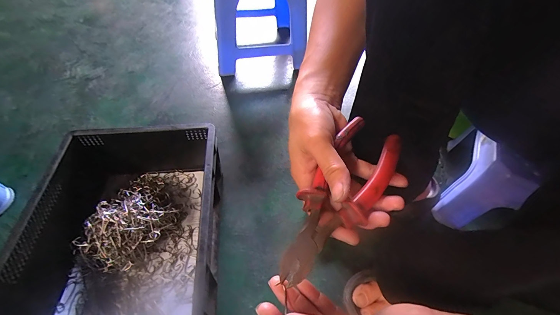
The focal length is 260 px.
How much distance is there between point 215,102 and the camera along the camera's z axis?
684 millimetres

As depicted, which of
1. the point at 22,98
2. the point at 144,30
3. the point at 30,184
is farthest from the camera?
the point at 144,30

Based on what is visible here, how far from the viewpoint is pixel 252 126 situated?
2.096 feet

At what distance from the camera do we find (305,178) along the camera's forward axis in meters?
0.235

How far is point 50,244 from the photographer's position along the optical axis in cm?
44.2

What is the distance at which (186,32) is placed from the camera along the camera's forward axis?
90.7cm

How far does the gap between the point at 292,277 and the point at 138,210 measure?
0.313 meters

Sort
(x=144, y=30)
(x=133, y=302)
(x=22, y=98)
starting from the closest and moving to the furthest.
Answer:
(x=133, y=302)
(x=22, y=98)
(x=144, y=30)

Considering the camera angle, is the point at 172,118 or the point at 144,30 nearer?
the point at 172,118

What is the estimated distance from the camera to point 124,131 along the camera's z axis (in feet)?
1.460

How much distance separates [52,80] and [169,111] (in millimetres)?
380

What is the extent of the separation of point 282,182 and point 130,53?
682 millimetres

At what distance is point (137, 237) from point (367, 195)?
13.75 inches

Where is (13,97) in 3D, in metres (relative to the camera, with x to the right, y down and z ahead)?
(-0.671, -0.151, 0.655)

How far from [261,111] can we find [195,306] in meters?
0.479

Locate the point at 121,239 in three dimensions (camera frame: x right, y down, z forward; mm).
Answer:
(-234, 121, 384)

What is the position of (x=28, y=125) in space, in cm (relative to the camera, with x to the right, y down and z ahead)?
(-57.3, -7.3, 59.4)

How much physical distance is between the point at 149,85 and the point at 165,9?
50.0 cm

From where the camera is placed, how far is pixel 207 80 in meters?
0.738

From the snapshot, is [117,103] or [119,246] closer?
[119,246]

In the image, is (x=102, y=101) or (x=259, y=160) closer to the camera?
(x=259, y=160)

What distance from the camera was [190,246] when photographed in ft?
1.430

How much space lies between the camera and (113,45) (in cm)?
86.1
